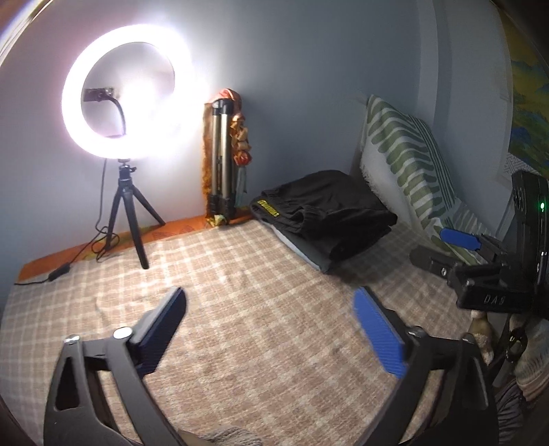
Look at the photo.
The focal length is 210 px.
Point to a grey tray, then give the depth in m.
not in view
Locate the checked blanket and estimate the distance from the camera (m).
column 240, row 309, 0.298 meters
